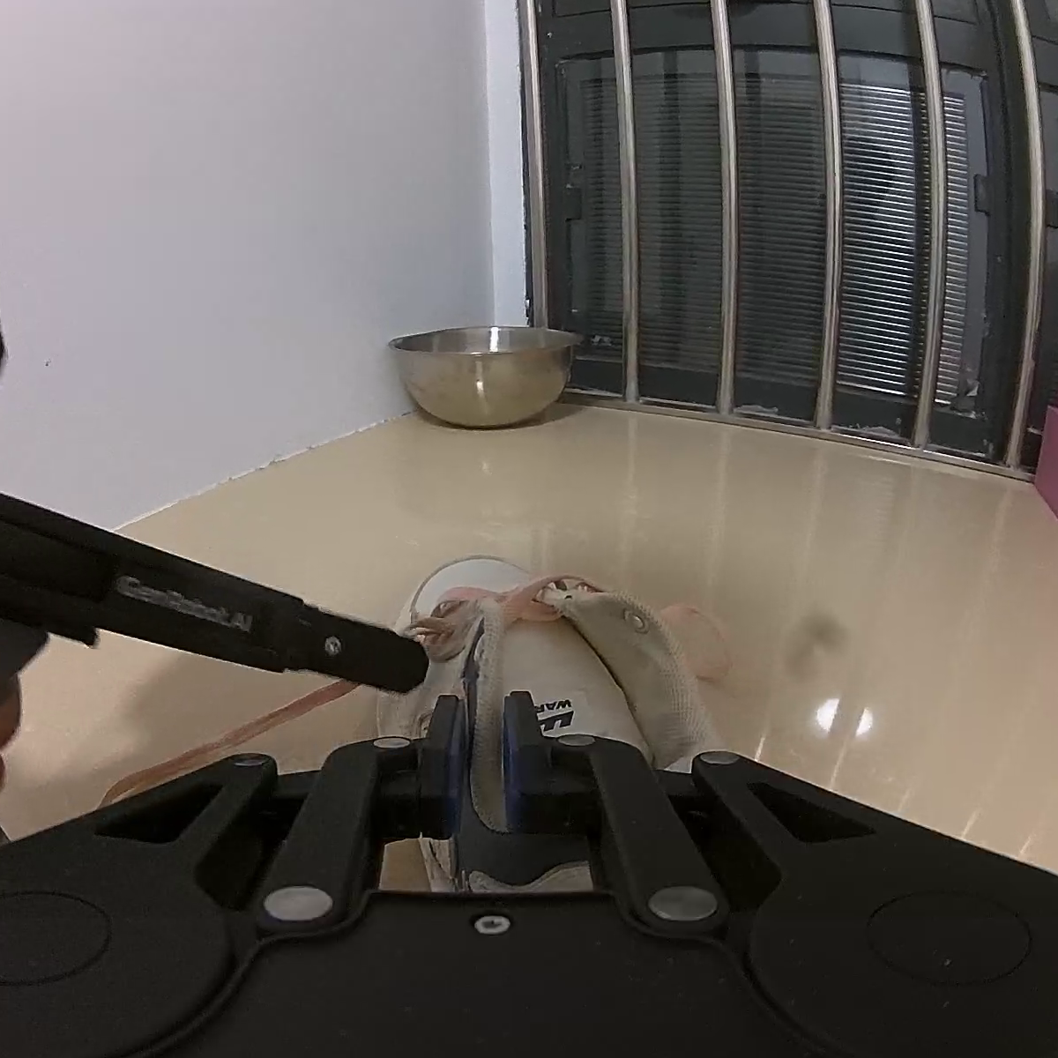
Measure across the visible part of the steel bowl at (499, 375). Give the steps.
Actual span ≈ 19.4 cm
Edges: (401, 376), (568, 376)
Apparent span = 568 − 401 = 167 px
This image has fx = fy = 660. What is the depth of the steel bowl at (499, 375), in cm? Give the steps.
Depth = focal length × actual span / apparent span = 660 × 19.4 / 167 = 76.7 cm
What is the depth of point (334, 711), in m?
0.301
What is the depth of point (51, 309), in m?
0.407
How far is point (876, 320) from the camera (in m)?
0.677
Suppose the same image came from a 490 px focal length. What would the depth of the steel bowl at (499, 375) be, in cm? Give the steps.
Depth = focal length × actual span / apparent span = 490 × 19.4 / 167 = 56.9 cm
